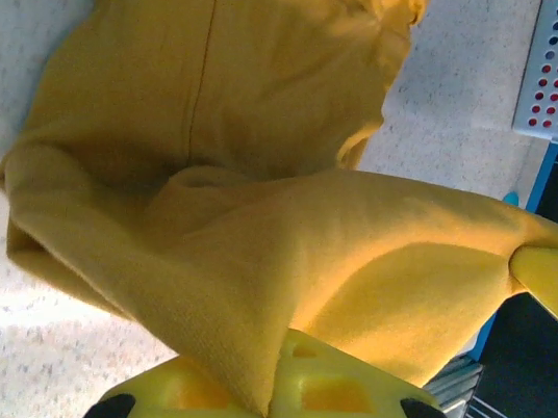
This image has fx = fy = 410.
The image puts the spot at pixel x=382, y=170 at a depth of 14.1 inches.
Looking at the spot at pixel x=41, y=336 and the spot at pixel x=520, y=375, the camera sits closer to the spot at pixel x=41, y=336.
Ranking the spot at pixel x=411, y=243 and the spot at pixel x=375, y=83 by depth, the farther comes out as the spot at pixel x=375, y=83.
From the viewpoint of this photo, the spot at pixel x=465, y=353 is 27.3 inches away.
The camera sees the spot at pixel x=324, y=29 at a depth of 10.1 inches.
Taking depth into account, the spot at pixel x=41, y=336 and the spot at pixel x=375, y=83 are 10.6 inches apart.
